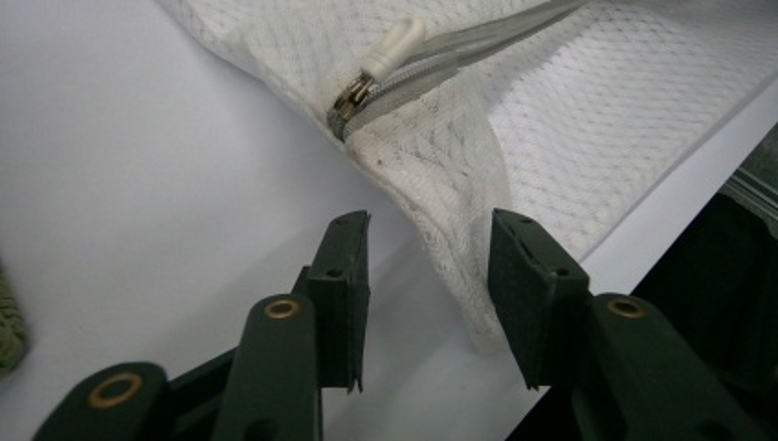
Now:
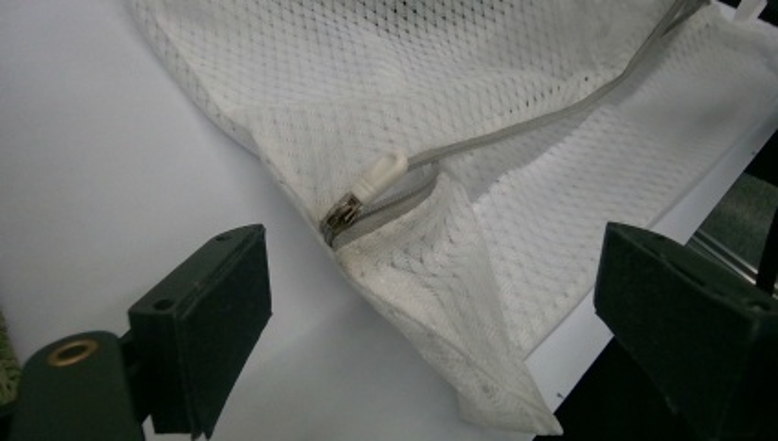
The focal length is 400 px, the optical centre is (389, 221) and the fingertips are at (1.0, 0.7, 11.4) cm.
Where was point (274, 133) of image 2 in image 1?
[270, 40]
